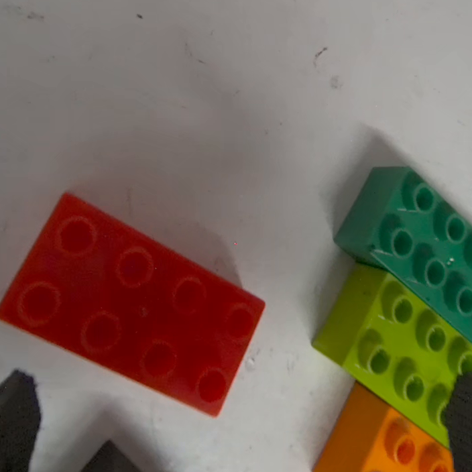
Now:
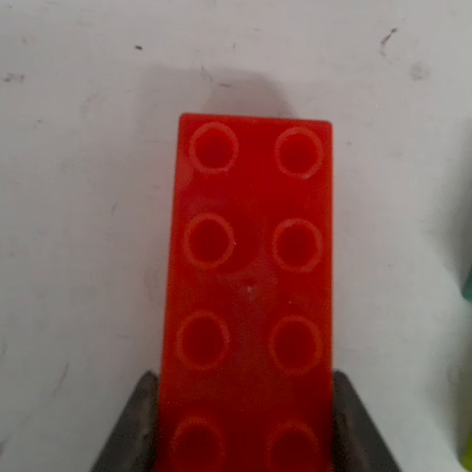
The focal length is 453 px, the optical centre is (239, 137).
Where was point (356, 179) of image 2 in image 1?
[280, 149]
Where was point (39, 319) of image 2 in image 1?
[37, 209]
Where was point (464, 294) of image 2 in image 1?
[335, 239]
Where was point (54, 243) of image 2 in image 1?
[54, 155]
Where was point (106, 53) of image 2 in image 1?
[114, 14]
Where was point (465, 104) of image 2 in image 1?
[361, 113]
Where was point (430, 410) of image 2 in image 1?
[300, 310]
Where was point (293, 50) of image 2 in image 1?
[253, 46]
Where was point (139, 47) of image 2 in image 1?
[140, 15]
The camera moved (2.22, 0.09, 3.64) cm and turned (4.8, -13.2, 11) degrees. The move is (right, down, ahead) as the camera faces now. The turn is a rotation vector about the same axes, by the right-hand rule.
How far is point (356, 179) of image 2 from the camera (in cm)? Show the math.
Match in image 1: (280, 149)
Lens distortion: small
Corrected for the turn = (280, 149) rotated by (-4.8, 13.2, -11) degrees = (395, 170)
Parallax in x = 395 - 356 = 39 px
Pixels from centre = 395 - 239 = 156 px
Depth = (focal length × move right - pixels from centre × move ahead) / parallax = (453 × 2.22 - 156 × 3.64) / 39 = (1005.66 - 567.84) / 39 = 437.82 / 39 = 11.2 cm
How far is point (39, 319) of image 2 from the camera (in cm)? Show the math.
Match in image 1: (37, 209)
Lens distortion: small, but non-square pixels can throw off triangulation
Depth by eye ≈ 9.9 cm
